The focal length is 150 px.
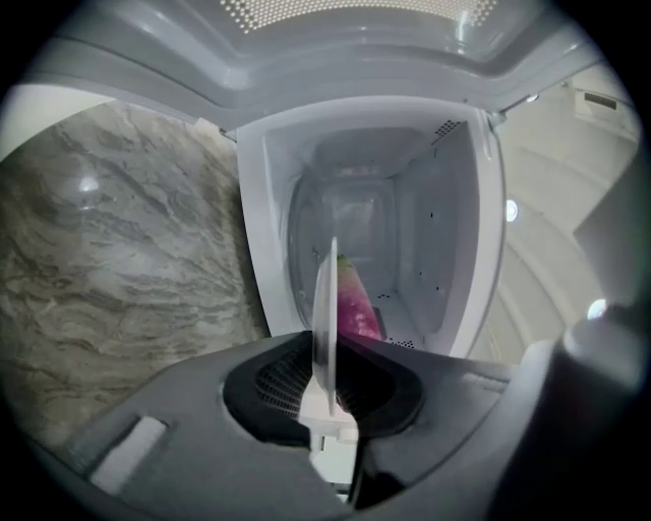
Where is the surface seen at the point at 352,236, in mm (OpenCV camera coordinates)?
(70, -55, 370)

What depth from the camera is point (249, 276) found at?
156 mm

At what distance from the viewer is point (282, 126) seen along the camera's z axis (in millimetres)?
98

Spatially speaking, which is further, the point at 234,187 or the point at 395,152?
the point at 395,152

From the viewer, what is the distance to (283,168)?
0.133 metres

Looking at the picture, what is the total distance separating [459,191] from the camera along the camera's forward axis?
11.5cm

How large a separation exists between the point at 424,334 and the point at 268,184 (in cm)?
27.9

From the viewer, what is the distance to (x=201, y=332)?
3.66 inches

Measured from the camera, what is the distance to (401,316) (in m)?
0.270

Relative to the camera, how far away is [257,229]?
0.406 feet

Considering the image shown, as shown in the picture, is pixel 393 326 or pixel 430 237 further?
pixel 393 326

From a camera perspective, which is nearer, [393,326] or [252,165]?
[252,165]

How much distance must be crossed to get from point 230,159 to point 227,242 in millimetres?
84

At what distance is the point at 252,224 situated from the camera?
0.123 metres

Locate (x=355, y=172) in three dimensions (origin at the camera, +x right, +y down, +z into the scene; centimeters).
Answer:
(6.7, -18.2, 29.5)

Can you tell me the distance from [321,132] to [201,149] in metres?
0.103

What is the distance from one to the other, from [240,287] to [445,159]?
0.826ft

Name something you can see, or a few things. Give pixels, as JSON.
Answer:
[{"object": "plate", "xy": [326, 306]}, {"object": "eggplant", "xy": [358, 308]}]
